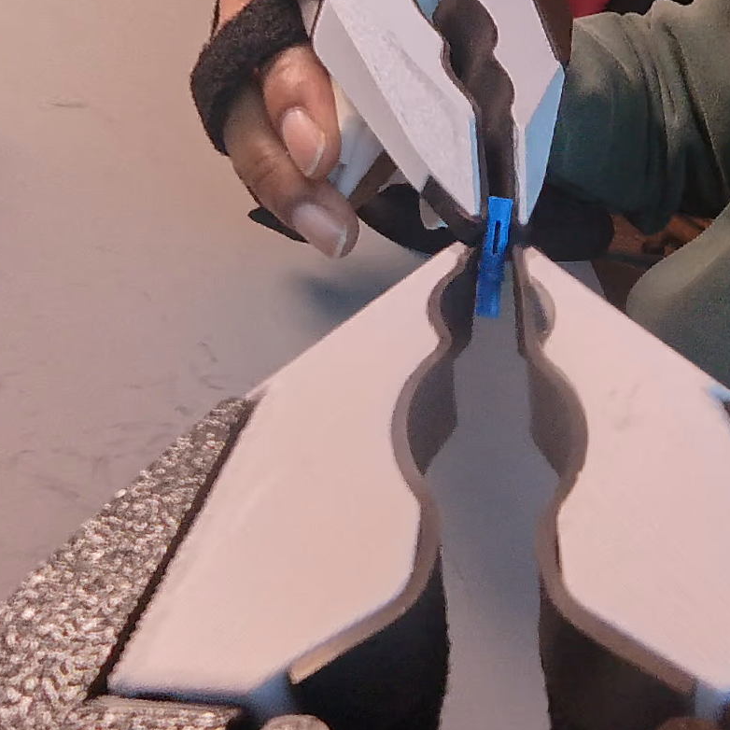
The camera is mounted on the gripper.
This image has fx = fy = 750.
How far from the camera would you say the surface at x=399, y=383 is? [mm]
Around 101 mm.
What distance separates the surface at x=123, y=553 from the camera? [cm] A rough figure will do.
It's about 8 cm away.
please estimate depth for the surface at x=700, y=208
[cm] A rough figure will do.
Maybe 43 cm.
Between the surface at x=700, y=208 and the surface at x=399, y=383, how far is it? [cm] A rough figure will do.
Roughly 41 cm in a straight line.
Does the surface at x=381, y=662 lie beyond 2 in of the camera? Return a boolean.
true
